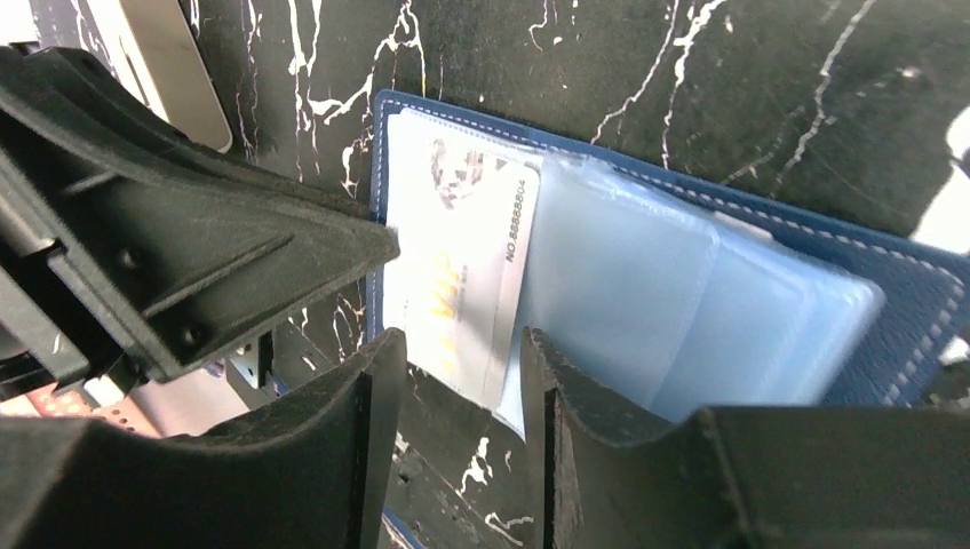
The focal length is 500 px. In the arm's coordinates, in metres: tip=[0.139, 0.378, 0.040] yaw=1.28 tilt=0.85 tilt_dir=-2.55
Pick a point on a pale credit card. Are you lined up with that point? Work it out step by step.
Pale credit card: pixel (462, 188)
Going straight down, the gripper lands at: (493, 320)
Offset right in the image ≈ -0.010 m
Offset up in the image ≈ 0.042 m
Image right, in the arm's axes = (cos(yaw), sin(yaw)) = (cos(1.28), sin(1.28)) = (0.287, 0.958)
Image up, in the arm's axes = (-sin(yaw), cos(yaw)) = (-0.958, 0.287)
Move = offset right · image right + offset up · image up = -0.010 · (0.287, 0.958) + 0.042 · (-0.958, 0.287) = (-0.043, 0.002) m
Target = tip + move = (0.139, 0.378) + (-0.043, 0.002) = (0.096, 0.380) m
Distance to move = √((-0.043)² + 0.002²) = 0.043 m
Lined up (within 0.02 m)? 0.043 ≥ 0.02, so no
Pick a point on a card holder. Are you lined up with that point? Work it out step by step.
Card holder: pixel (917, 275)
Going straight down, the gripper lands at: (493, 320)
Offset right in the image ≈ 0.099 m
Offset up in the image ≈ 0.037 m
Image right, in the arm's axes = (cos(yaw), sin(yaw)) = (cos(1.28), sin(1.28)) = (0.287, 0.958)
Image up, in the arm's axes = (-sin(yaw), cos(yaw)) = (-0.958, 0.287)
Move = offset right · image right + offset up · image up = 0.099 · (0.287, 0.958) + 0.037 · (-0.958, 0.287) = (-0.007, 0.105) m
Target = tip + move = (0.139, 0.378) + (-0.007, 0.105) = (0.132, 0.483) m
Distance to move = √((-0.007)² + 0.105²) = 0.105 m
Lined up (within 0.02 m)? 0.105 ≥ 0.02, so no
